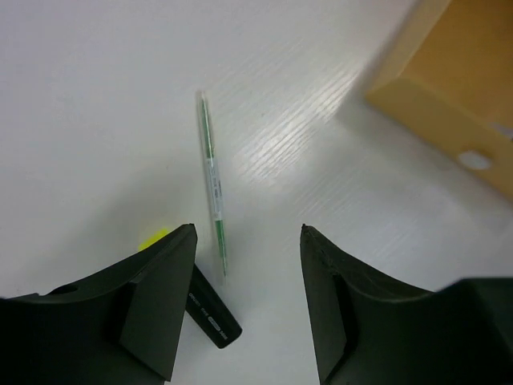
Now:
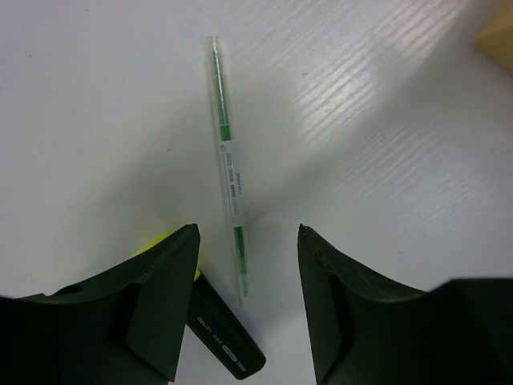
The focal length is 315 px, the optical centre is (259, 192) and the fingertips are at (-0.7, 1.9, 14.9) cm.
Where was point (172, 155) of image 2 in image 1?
[171, 169]
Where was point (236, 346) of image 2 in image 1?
[219, 317]
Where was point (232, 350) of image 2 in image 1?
[216, 320]
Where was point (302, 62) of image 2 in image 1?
[261, 107]
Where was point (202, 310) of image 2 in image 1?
[192, 287]
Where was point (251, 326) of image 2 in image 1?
[229, 301]
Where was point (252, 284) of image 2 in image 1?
[230, 266]
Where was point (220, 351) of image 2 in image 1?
[206, 323]
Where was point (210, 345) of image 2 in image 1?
[197, 318]
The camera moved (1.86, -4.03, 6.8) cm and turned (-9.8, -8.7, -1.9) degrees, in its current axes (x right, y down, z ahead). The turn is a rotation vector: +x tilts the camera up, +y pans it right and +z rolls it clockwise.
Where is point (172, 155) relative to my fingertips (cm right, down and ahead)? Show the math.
Match in image 1: (171, 169)
Lens distortion: small
With the camera's turn undone = (171, 169) rotated by (9.8, 8.7, 1.9) degrees = (221, 113)
Disparity in x = 221 - 172 = 49 px
Pixels from centre = 221 - 259 = -38 px
Depth = (focal length * move right - pixels from centre * move ahead) / disparity = (315 * 1.86 - (-38) * 6.8) / 49 = (585.9 - (-258.4)) / 49 = 844.3 / 49 = 17.2 cm
Right of the camera = (x - centre x) * depth / focal length = (172 - 259) * 17.2 / 315 = -4.8 cm
Down from the camera = (y - centre y) * depth / focal length = (155 - 192) * 17.2 / 315 = -2.0 cm
Offset = (right, down, depth) - fingertips = (-4.8, -2.0, 17.2) - (-0.7, 1.9, 14.9) = (-4.1, -3.9, 2.3) cm
If I closed now, would that point be between the fingertips? no
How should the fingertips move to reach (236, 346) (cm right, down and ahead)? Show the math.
Match in image 1: (219, 317)
Lens distortion: small
With the camera's turn undone = (219, 317) rotated by (9.8, 8.7, 1.9) degrees = (265, 257)
Disparity in y = 257 - 346 = -89 px
Pixels from centre = 257 - 192 = 65 px
Depth = (focal length * move down - pixels from centre * move ahead) / disparity = (315 * (-4.03) - 65 * 6.8) / (-89) = (-1269.45 - 442) / (-89) = -1711.45 / (-89) = 19.2 cm
Right of the camera = (x - centre x) * depth / focal length = (236 - 259) * 19.2 / 315 = -1.4 cm
Down from the camera = (y - centre y) * depth / focal length = (346 - 192) * 19.2 / 315 = 9.4 cm
Offset = (right, down, depth) - fingertips = (-1.4, 9.4, 19.2) - (-0.7, 1.9, 14.9) = (-0.7, 7.5, 4.3) cm
If I closed now, would that point be between the fingertips? no
